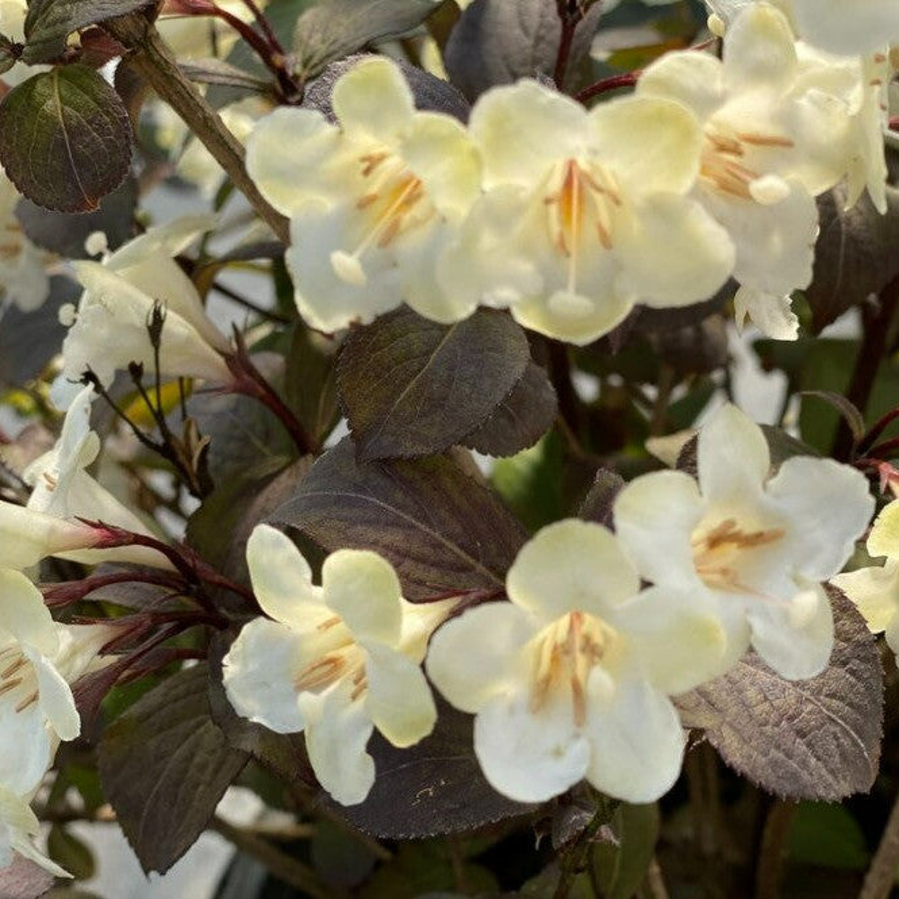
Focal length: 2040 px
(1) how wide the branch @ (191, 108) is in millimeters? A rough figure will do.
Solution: 3
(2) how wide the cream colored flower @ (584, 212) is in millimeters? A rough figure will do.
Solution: 25
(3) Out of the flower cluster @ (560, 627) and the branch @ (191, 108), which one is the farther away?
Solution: branch
